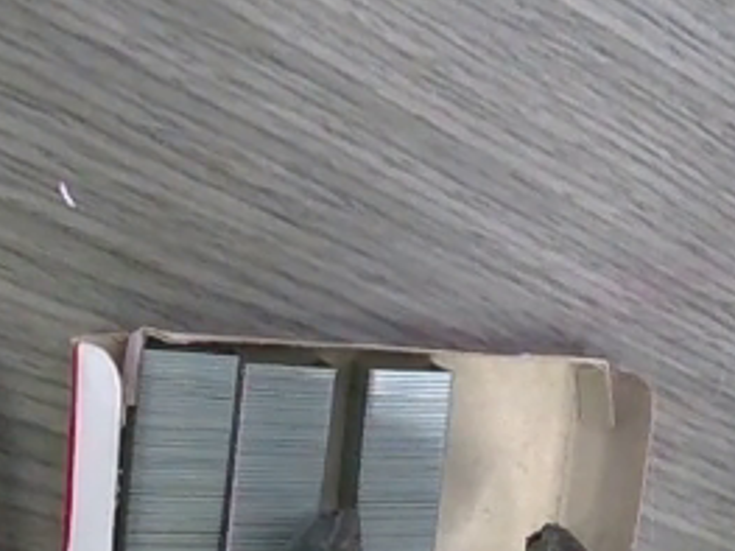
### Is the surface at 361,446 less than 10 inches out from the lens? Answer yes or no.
yes

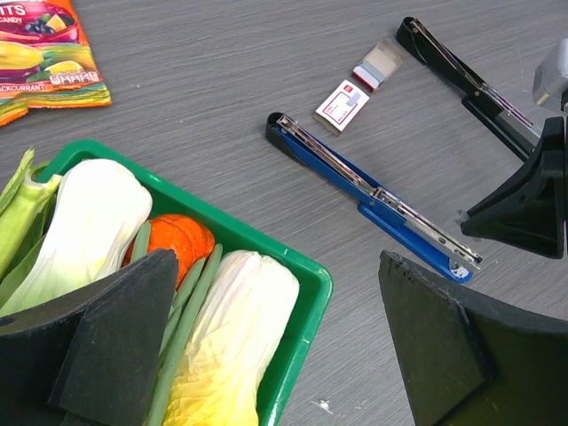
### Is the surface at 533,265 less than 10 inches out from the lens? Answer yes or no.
no

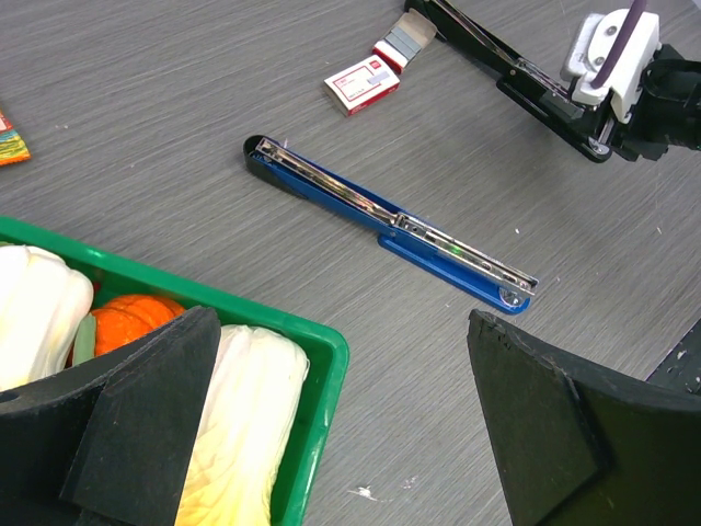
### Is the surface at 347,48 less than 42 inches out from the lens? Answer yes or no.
yes

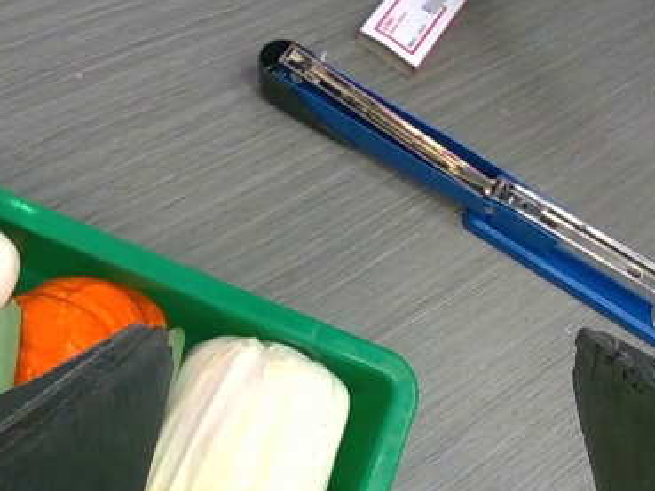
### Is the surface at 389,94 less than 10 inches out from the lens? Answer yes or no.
no

